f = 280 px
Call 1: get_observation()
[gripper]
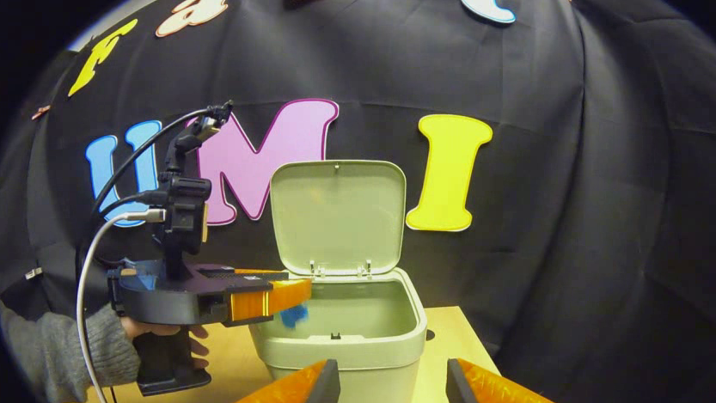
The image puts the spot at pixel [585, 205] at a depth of 19.7 inches.
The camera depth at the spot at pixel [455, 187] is 23.2 inches.
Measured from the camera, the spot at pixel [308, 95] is 21.2 inches away.
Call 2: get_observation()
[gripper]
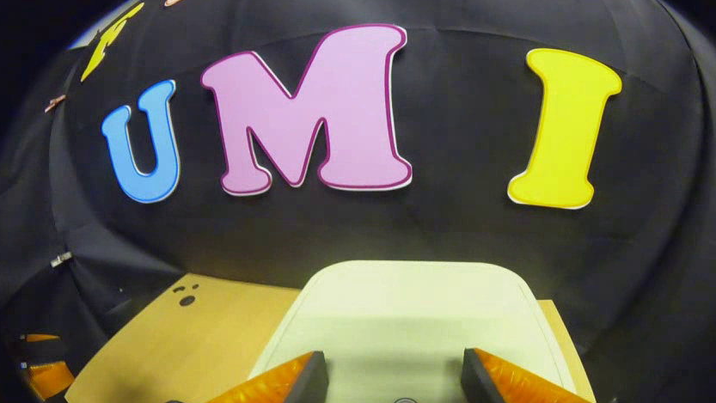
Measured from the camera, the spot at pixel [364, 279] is 9.6 inches away.
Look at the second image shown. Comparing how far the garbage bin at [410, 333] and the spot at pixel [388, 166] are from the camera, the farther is the spot at pixel [388, 166].
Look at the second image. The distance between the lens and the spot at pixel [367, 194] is 17.9 inches.
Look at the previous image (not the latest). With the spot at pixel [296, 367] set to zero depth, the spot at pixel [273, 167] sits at 13.7 inches.
